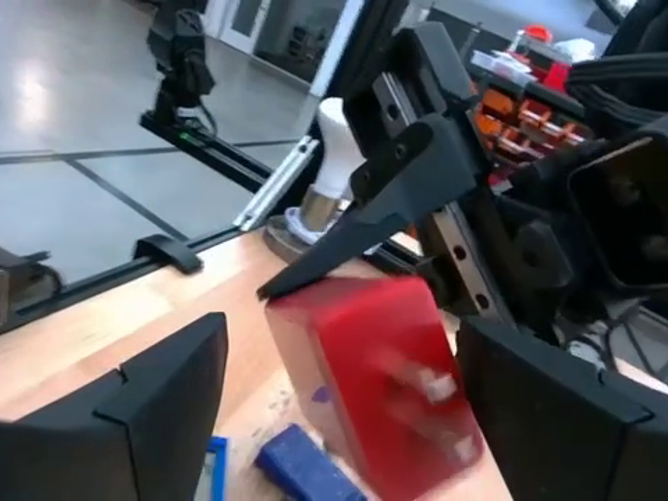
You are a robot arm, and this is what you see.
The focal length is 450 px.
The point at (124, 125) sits 3.04 metres from the camera.
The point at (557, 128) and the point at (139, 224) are 1.95 metres apart.
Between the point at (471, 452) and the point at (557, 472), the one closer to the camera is the point at (557, 472).
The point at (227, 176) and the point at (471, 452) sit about 0.60 metres from each other.
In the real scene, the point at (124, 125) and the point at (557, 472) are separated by 3.45 metres, point to point.
